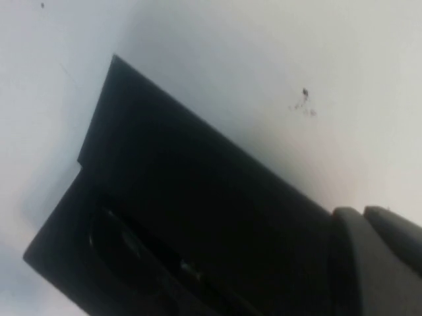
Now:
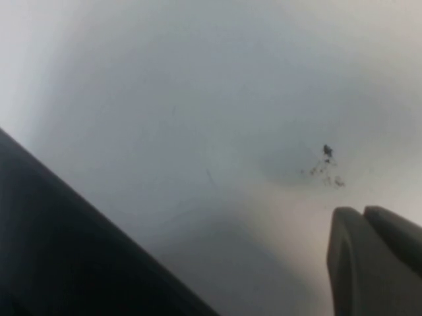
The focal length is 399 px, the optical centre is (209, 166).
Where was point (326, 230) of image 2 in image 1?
[305, 144]
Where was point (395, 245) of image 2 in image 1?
on the gripper
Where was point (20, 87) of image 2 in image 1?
[88, 62]
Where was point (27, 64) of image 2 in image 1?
[94, 47]
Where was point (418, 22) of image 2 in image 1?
[358, 14]
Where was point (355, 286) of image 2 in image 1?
on the gripper
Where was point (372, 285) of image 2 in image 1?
on the gripper
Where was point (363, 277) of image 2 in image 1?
on the gripper
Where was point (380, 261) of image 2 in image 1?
on the gripper
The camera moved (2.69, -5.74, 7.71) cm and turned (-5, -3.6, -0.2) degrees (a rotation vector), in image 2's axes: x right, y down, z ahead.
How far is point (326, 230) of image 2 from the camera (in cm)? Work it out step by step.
In image 1: (305, 144)
Lens distortion: small
Without the rotation = (305, 144) rotated by (5, 3.6, 0.2) degrees = (333, 108)
Shift in y = 108 - 230 = -122 px
Pixels from centre = 108 - 166 = -58 px
Depth = (focal length * move down - pixels from centre * move ahead) / shift = (399 * (-5.74) - (-58) * 7.71) / (-122) = (-2290.26 - (-447.18)) / (-122) = -1843.08 / (-122) = 15.1 cm
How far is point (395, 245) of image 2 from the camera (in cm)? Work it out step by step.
In image 1: it moves with the camera, so can't triangulate
Estimated depth ≈ 9.2 cm
